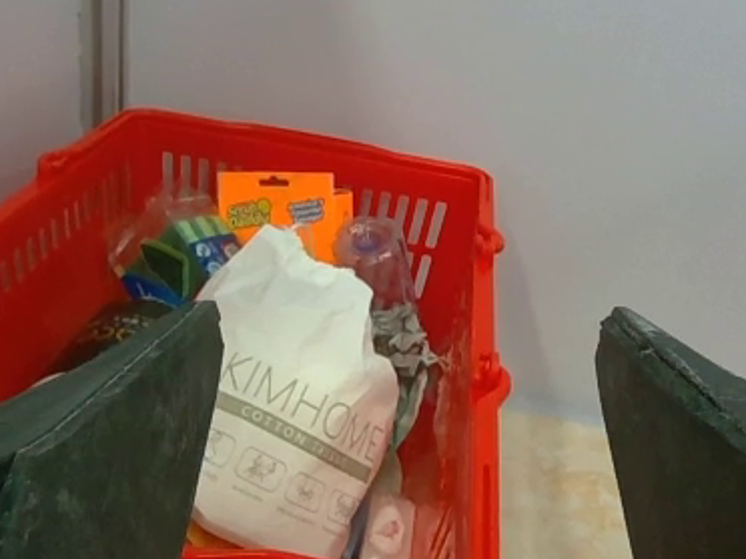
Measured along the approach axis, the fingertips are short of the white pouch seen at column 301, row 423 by 99 millimetres.
